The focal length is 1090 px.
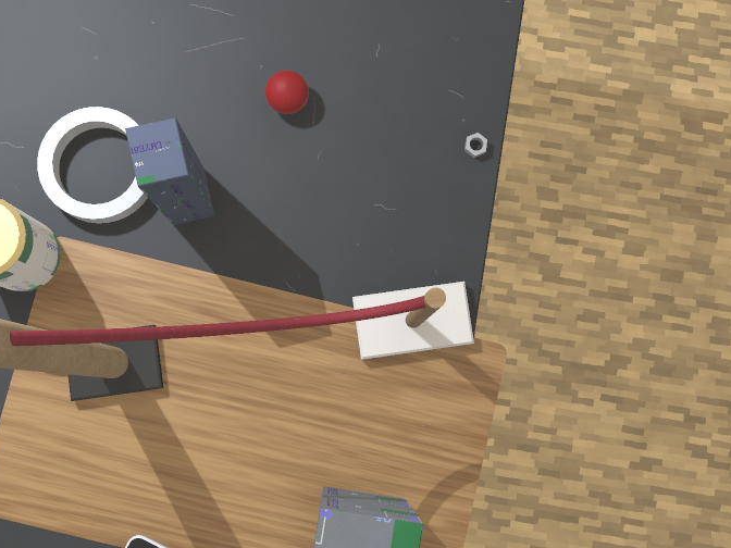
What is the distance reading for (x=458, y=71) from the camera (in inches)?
40.40

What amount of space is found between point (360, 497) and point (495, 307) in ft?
2.730

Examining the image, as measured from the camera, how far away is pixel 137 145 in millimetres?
822

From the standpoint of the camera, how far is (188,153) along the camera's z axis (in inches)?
34.20

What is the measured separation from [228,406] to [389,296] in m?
0.175

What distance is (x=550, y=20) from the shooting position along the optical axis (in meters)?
1.771

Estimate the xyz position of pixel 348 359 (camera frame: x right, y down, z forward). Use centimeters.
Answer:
(-1.5, 7.8, 99.2)

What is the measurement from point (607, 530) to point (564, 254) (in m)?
0.433

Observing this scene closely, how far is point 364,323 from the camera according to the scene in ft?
3.218

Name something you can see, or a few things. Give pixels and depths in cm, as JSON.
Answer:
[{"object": "box", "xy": [170, 171], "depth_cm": 82.1}, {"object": "can", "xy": [0, 245], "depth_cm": 87.2}, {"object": "ball", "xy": [286, 91], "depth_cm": 97.9}]

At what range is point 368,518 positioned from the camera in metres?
0.778

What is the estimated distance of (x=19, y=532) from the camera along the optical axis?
0.966 meters

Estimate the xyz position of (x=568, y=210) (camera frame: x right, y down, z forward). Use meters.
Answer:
(0.324, -0.102, 1.736)

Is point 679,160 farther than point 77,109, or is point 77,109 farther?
point 679,160

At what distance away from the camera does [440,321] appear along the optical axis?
0.983 m

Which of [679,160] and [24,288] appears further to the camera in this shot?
[679,160]

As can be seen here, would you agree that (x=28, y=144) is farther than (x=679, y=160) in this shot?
No

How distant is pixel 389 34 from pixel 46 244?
1.211ft
